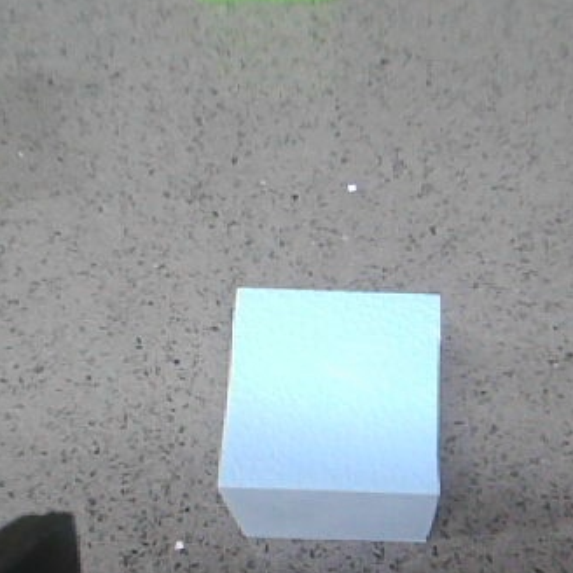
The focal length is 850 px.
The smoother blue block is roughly 2.3 inches across.
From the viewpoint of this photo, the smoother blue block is 9.2 inches away.
